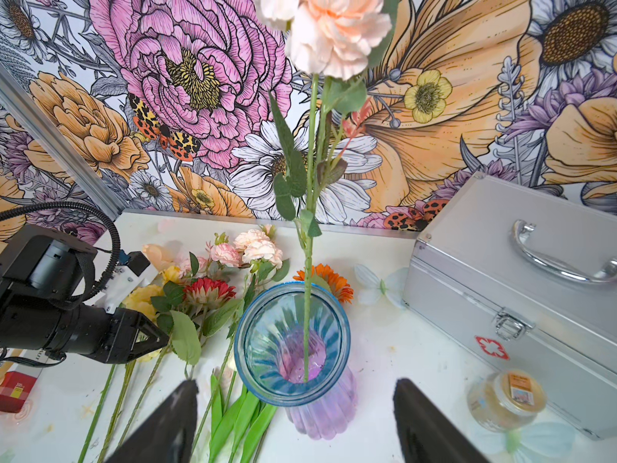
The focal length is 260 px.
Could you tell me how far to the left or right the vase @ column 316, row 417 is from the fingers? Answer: Measured left/right from the fingertips, the vase @ column 316, row 417 sits 2.4 centimetres to the right.
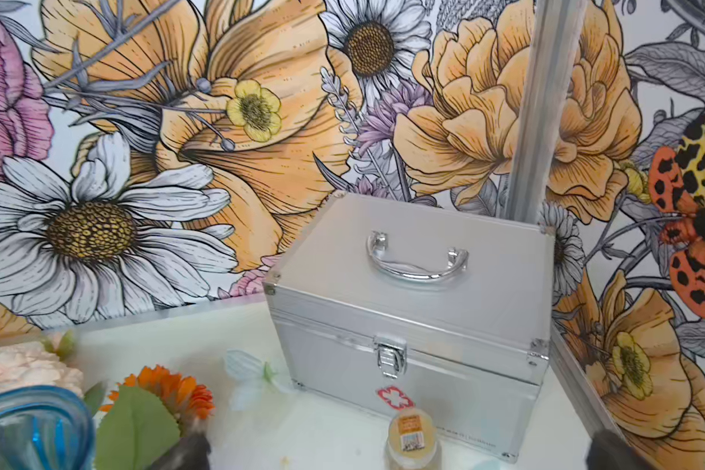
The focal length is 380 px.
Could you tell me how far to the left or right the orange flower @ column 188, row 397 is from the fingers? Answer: Measured left/right from the fingertips, the orange flower @ column 188, row 397 sits 21.4 centimetres to the left.
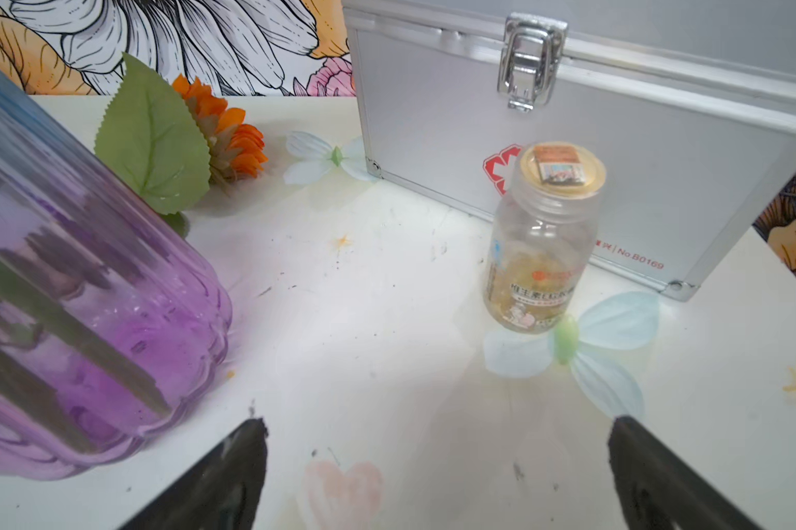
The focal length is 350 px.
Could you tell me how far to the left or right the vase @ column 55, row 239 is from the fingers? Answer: Measured left/right from the fingertips, the vase @ column 55, row 239 sits 12.9 centimetres to the left.
